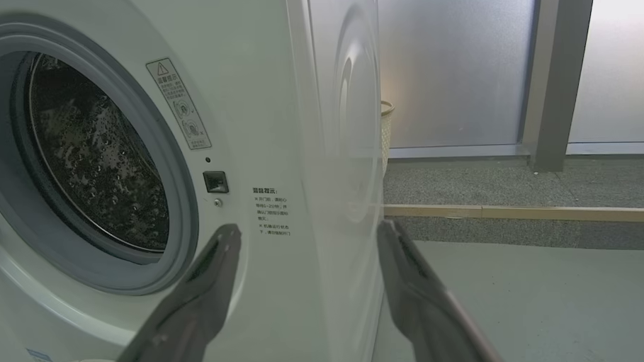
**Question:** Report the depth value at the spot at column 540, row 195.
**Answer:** That's 96.8 centimeters.

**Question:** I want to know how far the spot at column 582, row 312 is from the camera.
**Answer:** About 73.6 centimeters.

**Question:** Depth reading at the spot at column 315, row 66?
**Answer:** Estimated at 28.4 centimeters.

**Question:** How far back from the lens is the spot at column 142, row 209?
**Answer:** 48.9 centimeters or so.

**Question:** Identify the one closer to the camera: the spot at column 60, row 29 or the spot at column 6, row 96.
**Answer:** Looks like the spot at column 60, row 29.

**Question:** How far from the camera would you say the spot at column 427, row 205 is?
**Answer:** It's 99.2 centimeters away.

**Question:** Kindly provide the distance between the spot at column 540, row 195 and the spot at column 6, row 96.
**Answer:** Straight line: 114.3 centimeters.

